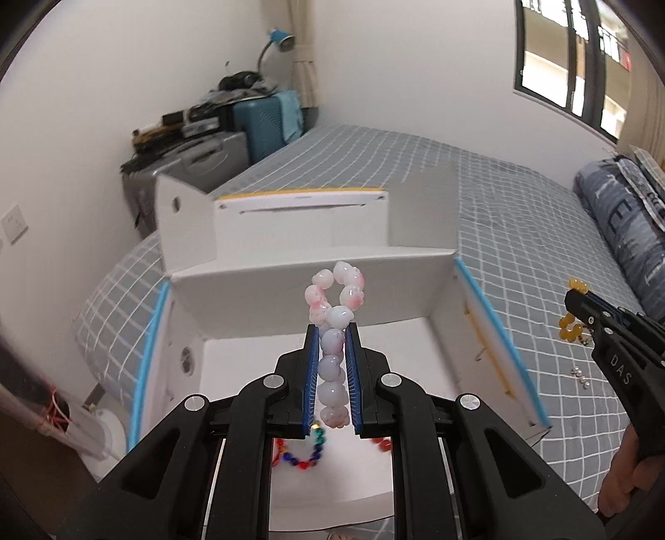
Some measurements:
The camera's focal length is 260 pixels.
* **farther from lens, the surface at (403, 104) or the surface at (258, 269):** the surface at (403, 104)
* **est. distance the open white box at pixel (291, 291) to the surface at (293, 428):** 0.22 meters
